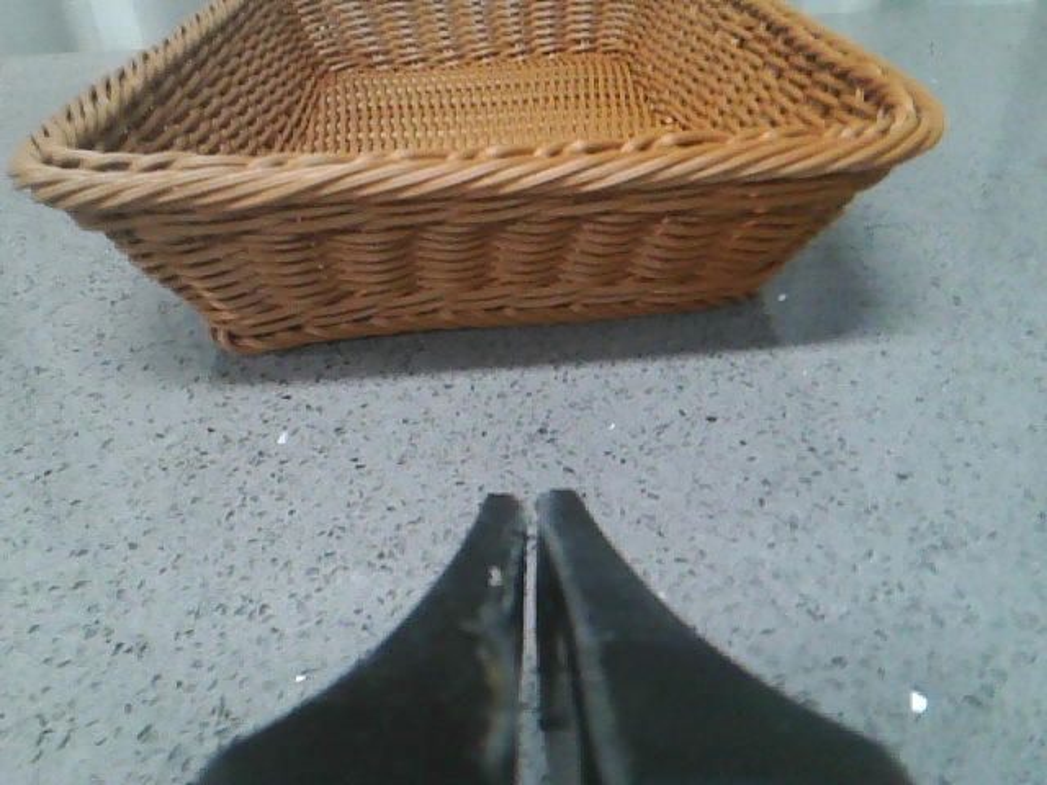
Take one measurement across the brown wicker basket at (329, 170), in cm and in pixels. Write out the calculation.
Physical span ≈ 21.3 cm
Opposite edges: (13, 175), (884, 175)
Apparent span = 884 - 13 = 871 px
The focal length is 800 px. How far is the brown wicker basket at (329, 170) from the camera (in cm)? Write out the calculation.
Depth = focal length × physical span / apparent span = 800 × 21.3 / 871 = 19.6 cm
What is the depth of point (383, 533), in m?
0.18
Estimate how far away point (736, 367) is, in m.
0.23
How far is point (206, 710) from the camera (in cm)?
15.0
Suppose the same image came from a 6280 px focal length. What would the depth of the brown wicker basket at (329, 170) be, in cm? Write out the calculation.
Depth = focal length × physical span / apparent span = 6280 × 21.3 / 871 = 153.6 cm
